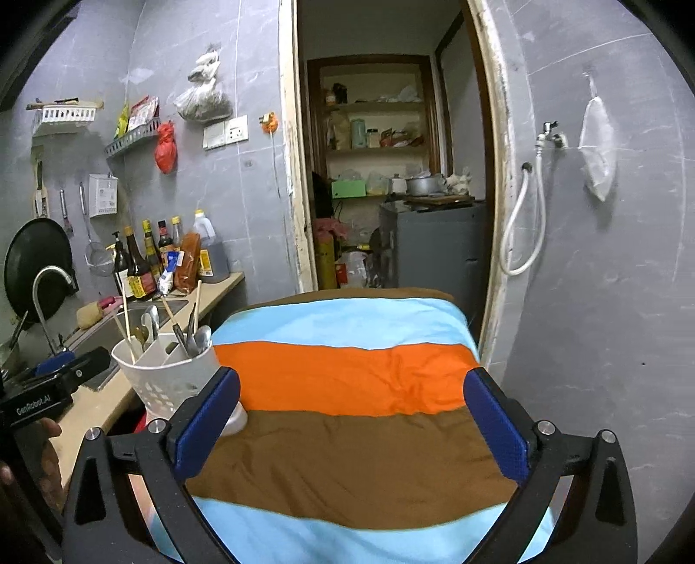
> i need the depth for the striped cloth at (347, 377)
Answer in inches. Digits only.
15.6
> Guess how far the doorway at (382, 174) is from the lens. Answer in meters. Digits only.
1.995
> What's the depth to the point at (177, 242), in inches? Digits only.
33.0
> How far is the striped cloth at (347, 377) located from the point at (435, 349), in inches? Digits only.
6.3
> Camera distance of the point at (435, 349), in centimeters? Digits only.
43.8
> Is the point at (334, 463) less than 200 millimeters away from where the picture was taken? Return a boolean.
false
